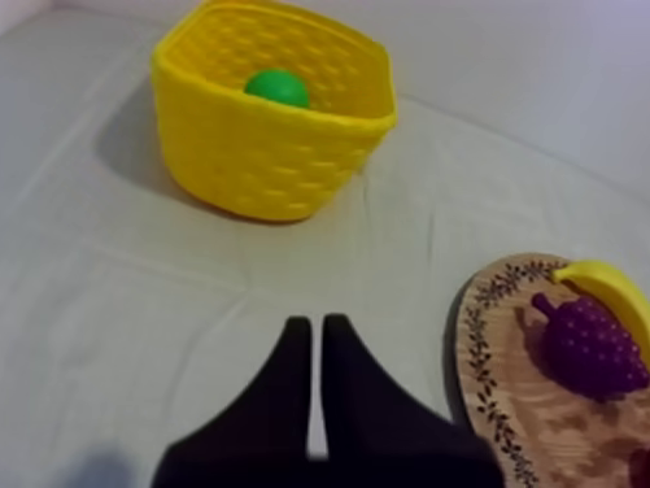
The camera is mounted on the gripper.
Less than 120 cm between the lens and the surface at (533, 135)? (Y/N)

Y

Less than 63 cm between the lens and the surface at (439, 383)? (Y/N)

Y

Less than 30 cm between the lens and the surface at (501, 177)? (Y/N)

N

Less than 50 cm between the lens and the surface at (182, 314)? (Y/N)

Y

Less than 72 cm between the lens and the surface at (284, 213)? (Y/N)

Y

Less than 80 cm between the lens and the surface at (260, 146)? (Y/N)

Y

